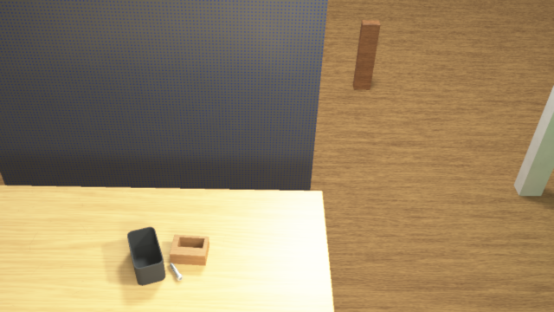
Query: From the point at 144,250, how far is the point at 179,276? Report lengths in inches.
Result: 4.2
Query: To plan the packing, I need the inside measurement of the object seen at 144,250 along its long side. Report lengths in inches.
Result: 3.7
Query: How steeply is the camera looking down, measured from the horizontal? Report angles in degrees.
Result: 40
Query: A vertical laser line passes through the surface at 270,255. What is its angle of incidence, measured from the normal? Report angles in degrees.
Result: 0
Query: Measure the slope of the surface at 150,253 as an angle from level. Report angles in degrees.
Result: 0
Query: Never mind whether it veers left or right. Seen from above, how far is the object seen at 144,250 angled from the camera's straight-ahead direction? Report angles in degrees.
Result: 22
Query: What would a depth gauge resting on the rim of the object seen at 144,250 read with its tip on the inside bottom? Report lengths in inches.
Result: 1.9
